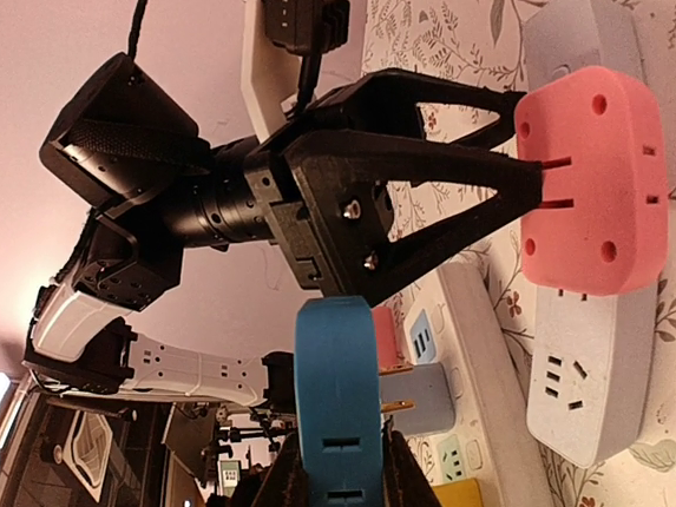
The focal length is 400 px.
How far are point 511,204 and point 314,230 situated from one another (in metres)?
0.067

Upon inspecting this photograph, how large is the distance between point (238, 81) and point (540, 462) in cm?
58.6

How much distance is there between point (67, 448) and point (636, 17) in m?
3.751

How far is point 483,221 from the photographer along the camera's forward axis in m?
0.130

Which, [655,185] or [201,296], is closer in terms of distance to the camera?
[655,185]

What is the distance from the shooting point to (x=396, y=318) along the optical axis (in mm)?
401

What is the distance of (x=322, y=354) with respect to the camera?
7.6cm

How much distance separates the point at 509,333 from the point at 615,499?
109 mm

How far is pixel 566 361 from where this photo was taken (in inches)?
4.97

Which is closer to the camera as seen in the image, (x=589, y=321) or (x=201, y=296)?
(x=589, y=321)

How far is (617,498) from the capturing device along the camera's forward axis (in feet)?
0.379

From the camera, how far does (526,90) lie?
0.595 feet

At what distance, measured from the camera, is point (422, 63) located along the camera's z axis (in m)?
0.311

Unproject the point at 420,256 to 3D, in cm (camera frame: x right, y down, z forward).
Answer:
(2.9, 0.1, 14.1)

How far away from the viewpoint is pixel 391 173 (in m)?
0.124

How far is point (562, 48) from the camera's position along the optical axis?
11.7cm

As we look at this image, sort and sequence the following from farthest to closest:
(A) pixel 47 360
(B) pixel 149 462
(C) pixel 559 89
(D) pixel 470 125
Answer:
(B) pixel 149 462 > (A) pixel 47 360 > (D) pixel 470 125 > (C) pixel 559 89

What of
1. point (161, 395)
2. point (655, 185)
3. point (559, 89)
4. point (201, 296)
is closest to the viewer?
point (655, 185)

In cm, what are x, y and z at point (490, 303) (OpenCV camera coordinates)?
(8.9, 3.0, 22.4)

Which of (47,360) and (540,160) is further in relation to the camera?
(47,360)

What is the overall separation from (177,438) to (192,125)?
3.110ft

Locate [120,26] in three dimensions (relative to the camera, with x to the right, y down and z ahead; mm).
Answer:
(-323, -334, 471)

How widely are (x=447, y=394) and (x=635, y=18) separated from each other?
20.6cm
